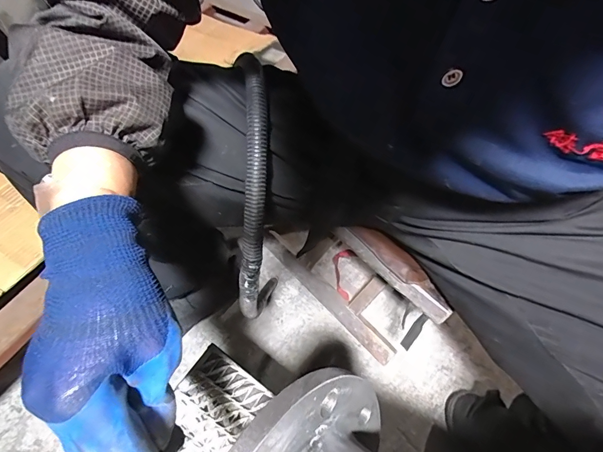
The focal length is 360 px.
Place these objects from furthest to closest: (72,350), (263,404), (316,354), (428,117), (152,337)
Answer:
(316,354) → (263,404) → (428,117) → (152,337) → (72,350)

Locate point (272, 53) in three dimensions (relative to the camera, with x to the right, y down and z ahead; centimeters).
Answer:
(-9.1, -51.7, 108.9)

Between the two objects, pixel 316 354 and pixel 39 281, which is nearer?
pixel 39 281

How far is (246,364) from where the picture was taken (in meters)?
0.61

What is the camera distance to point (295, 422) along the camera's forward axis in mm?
235

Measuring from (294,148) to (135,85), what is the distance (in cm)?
17.2

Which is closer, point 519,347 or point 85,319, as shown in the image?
point 85,319

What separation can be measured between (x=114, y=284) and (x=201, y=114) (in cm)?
20.8

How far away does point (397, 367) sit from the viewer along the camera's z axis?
0.64m

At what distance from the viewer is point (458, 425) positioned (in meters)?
0.56

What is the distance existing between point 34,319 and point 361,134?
0.51 m

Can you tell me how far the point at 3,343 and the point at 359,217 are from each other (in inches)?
19.24

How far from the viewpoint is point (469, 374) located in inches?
25.71

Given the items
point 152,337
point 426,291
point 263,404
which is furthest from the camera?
point 426,291

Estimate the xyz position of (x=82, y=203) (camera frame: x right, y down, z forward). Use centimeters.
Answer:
(-12.0, -1.2, 18.9)

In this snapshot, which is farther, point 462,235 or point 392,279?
point 392,279

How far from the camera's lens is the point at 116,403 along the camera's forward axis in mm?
171

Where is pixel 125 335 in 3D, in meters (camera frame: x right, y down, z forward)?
(-0.089, 0.055, 0.177)

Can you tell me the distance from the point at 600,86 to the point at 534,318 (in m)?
0.22

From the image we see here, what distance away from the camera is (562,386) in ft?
1.04

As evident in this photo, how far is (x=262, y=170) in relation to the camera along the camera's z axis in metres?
0.34

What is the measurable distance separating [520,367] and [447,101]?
0.27 m

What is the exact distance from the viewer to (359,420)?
30.8 cm
